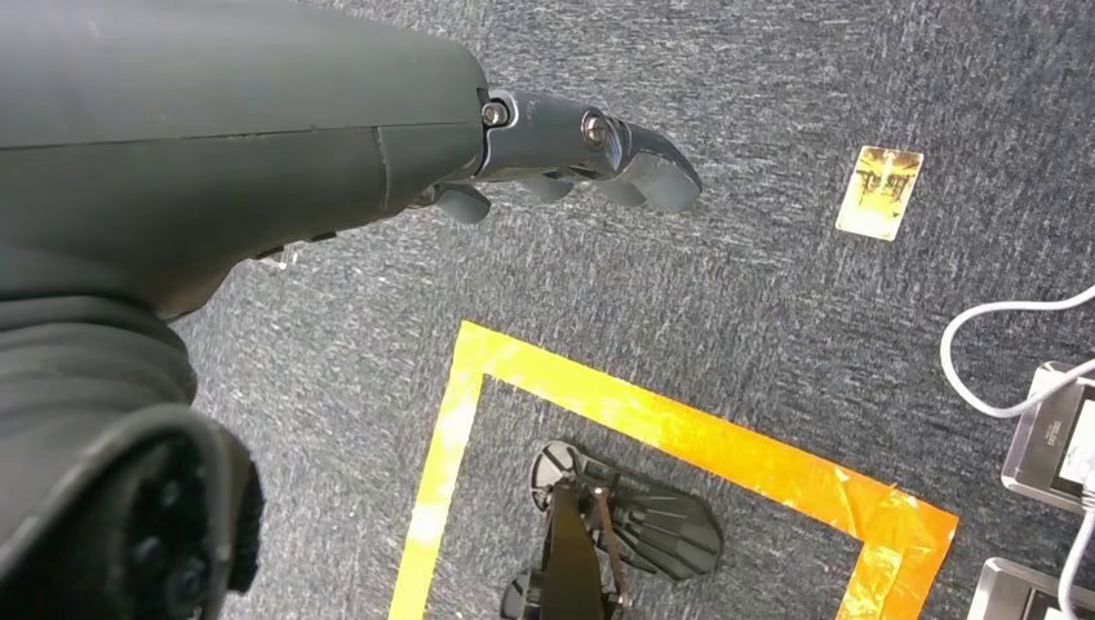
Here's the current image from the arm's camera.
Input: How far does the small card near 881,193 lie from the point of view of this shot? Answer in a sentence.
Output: The estimated depth of the small card near 881,193 from the camera is 50.8 centimetres.
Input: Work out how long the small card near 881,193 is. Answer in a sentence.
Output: In the real world, the longest dimension of the small card near 881,193 is about 8.2 centimetres.
